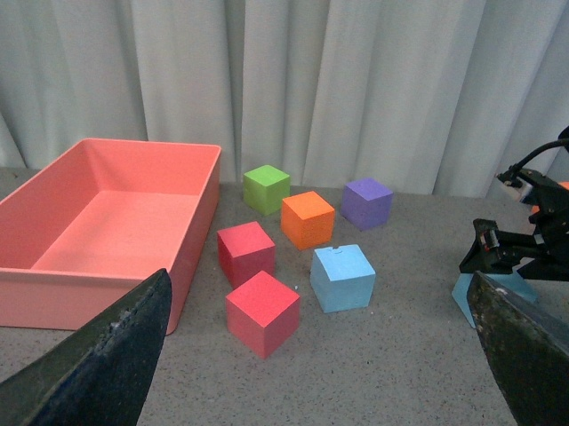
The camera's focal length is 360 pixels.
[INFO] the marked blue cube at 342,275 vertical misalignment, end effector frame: 20.3 centimetres down
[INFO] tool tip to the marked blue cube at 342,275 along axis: 25.2 centimetres
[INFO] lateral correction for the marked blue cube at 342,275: right
